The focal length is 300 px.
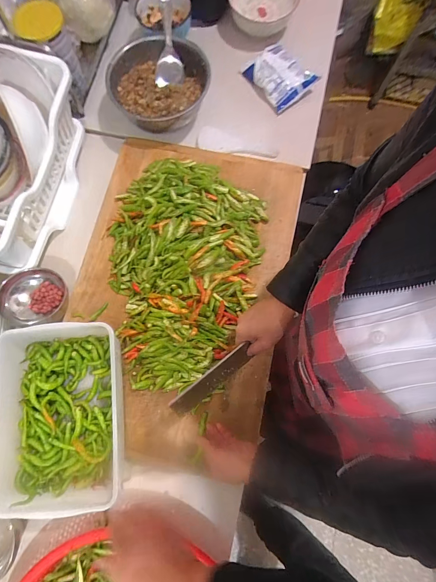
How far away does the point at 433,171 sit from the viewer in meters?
0.240

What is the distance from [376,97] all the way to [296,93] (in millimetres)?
1486

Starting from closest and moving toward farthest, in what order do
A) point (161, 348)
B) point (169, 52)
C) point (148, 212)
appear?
point (161, 348) → point (148, 212) → point (169, 52)

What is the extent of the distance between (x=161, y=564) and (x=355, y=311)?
411mm

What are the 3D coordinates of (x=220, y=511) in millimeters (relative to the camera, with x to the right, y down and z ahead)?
(3, 433, 540)

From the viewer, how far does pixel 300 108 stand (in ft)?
2.730

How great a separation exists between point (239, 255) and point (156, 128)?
1.259 feet

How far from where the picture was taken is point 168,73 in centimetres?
81.5

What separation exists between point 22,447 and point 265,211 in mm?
686

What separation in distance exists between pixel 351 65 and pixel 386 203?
2.148 metres

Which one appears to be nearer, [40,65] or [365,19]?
[40,65]

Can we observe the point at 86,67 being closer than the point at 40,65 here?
No

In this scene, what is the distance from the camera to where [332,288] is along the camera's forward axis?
28.4 centimetres

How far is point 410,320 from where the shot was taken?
24.4 cm

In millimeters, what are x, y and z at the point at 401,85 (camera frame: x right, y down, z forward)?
(1027, -1146, 1909)

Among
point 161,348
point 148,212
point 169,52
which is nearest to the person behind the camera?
point 161,348

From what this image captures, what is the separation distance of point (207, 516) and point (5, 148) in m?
0.830

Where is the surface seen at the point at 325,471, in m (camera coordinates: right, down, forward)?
(0.139, 0.237, 0.375)

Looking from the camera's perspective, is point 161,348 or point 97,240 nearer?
point 161,348

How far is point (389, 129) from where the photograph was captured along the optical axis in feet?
6.273

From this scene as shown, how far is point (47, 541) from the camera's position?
0.503 metres

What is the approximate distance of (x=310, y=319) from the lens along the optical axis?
0.319m

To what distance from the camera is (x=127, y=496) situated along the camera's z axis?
52.8 centimetres
